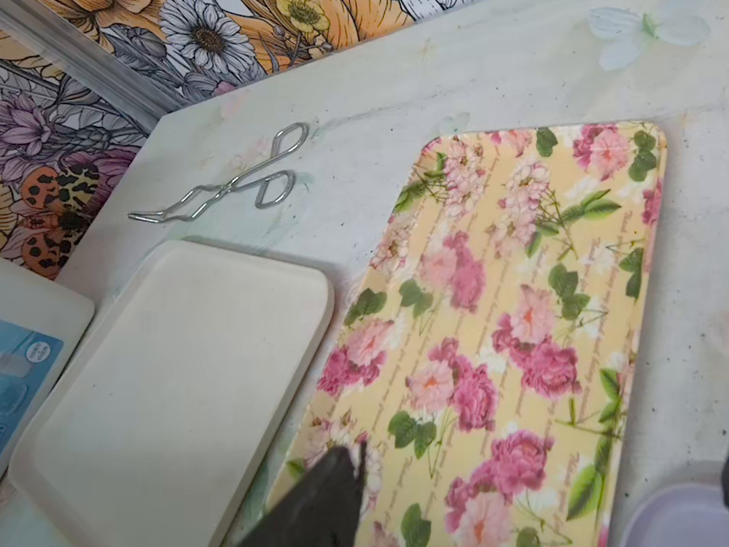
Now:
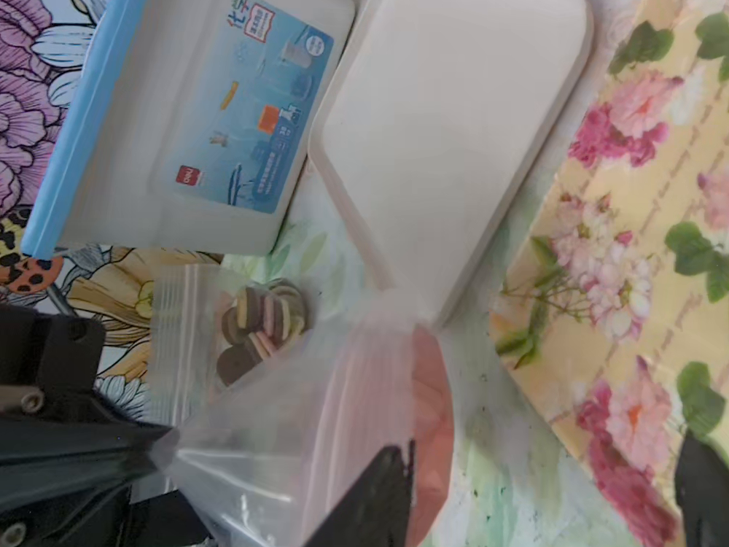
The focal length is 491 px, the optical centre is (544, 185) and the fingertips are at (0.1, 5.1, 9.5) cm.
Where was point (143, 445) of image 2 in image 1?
out of view
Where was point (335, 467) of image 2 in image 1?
out of view
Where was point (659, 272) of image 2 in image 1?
[385, 453]
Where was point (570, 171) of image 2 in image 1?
[319, 400]
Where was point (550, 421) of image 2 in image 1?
out of view
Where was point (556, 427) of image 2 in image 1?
out of view
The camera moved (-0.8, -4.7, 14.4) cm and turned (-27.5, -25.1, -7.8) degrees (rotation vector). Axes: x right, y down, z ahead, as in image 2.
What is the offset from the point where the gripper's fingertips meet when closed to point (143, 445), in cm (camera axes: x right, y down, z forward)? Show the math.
Match in image 1: out of view, so can't triangulate
Depth ~ 13.9 cm
Right of the camera ~ -11.4 cm
Down from the camera ~ 6.9 cm
From the fingertips = (right, down, depth) - fingertips = (-11.4, 6.9, 13.9) - (0.1, 5.1, 9.5) = (-11.5, 1.8, 4.4) cm
Between the fingers? no
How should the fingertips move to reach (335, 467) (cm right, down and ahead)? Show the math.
Match in image 1: out of view, so can't triangulate
Depth ~ 13.7 cm
Right of the camera ~ -5.8 cm
Down from the camera ~ 7.3 cm
From the fingertips = (right, down, depth) - fingertips = (-5.8, 7.3, 13.7) - (0.1, 5.1, 9.5) = (-5.9, 2.2, 4.2) cm
Between the fingers? no
